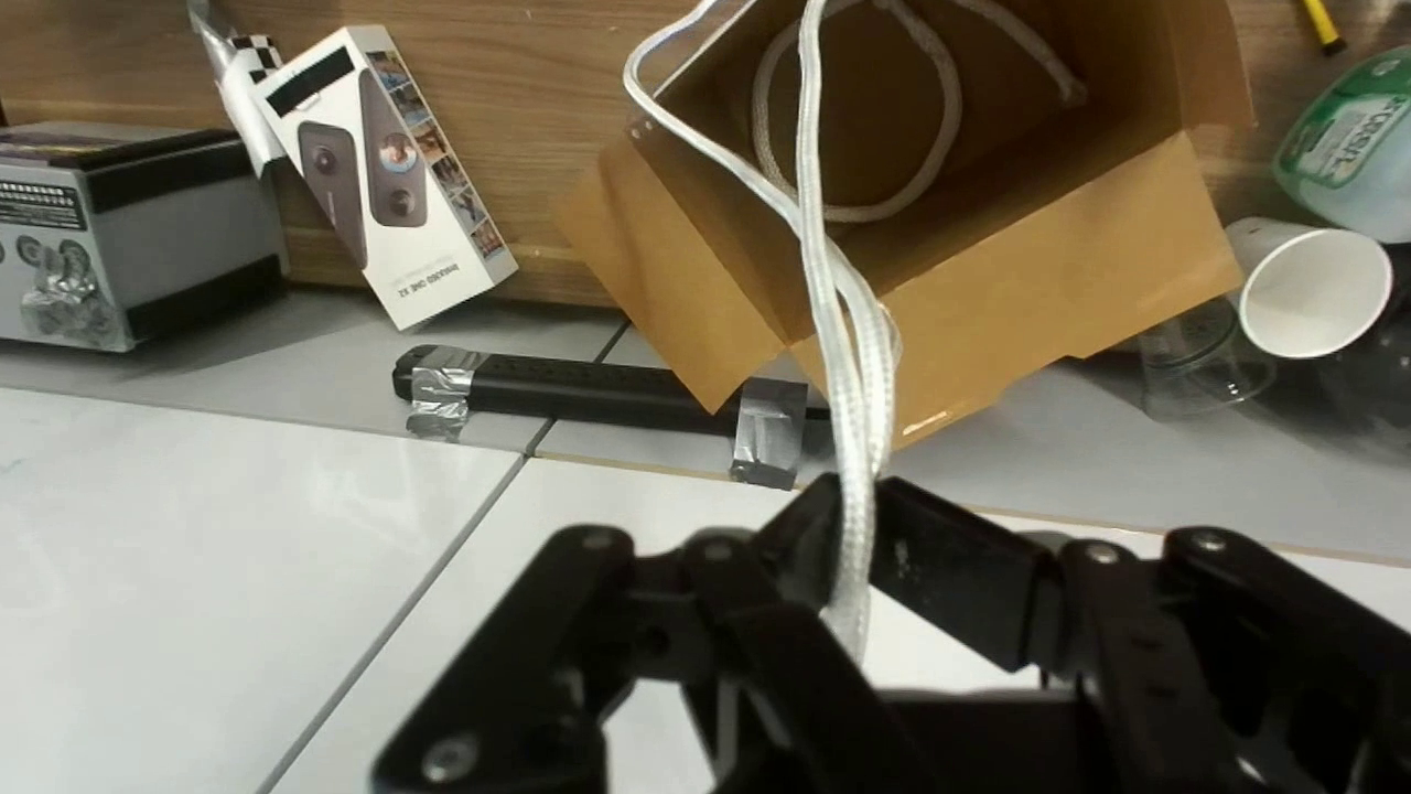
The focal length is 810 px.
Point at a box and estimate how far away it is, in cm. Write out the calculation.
Location: (345, 108)
Edge pixels: (324, 210), (447, 140)
Apparent span = sqrt((447 - 324)**2 + (210 - 140)**2) = 142 px
Actual span ~ 12.2 cm
Depth = focal length * actual span / apparent span = 810 * 12.2 / 142 = 69.6 cm
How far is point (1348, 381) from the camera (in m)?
0.60
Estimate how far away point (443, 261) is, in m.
0.70
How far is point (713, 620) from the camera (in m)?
0.11
